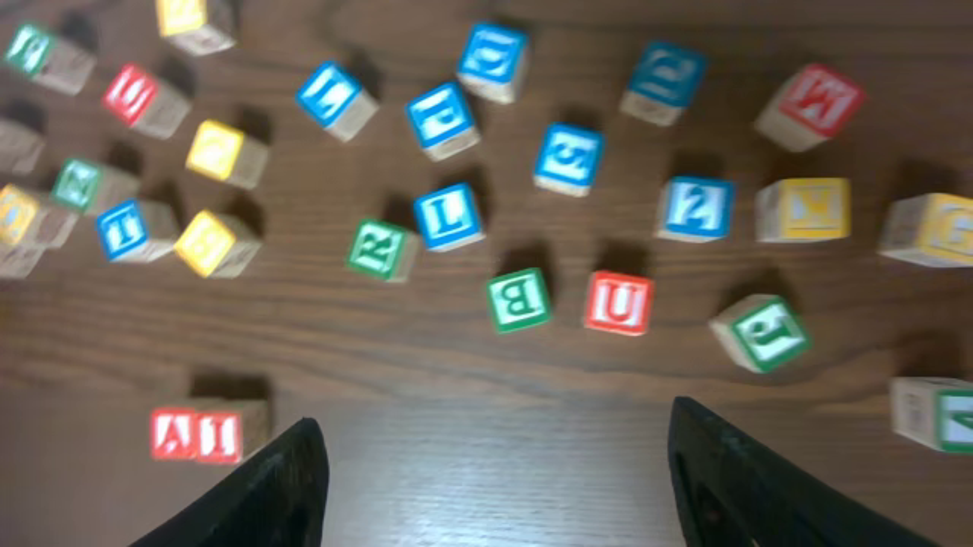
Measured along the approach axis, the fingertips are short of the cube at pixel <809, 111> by 19 centimeters.
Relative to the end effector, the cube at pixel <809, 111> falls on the right.
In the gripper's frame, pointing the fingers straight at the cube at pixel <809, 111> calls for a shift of 17 centimeters right and 4 centimeters up.
